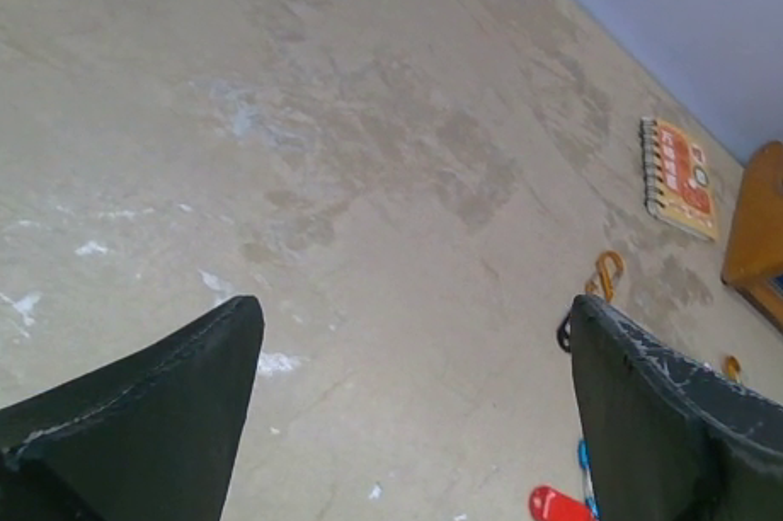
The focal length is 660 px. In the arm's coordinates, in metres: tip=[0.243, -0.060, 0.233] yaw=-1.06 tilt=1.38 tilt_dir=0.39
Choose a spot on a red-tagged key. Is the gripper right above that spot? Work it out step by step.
Red-tagged key: at (554, 509)
Going straight down, the gripper lands at: (187, 449)
Error right in the image: about 0.216 m
Error up in the image: about -0.018 m
Image right, in the arm's axes = (cos(yaw), sin(yaw)) = (cos(-1.06), sin(-1.06)) = (0.489, -0.872)
Image up, in the arm's axes = (-sin(yaw), cos(yaw)) = (0.872, 0.489)
Move = error right * image right + error up * image up = 0.216 * (0.489, -0.872) + (-0.018) * (0.872, 0.489) = (0.090, -0.197) m
Goal = tip + move = (0.243, -0.060) + (0.090, -0.197) = (0.333, -0.257) m
Length of the move = sqrt(0.090^2 + (-0.197)^2) = 0.217 m
Lined up (within 0.02 m)? 0.217 >= 0.02, so no
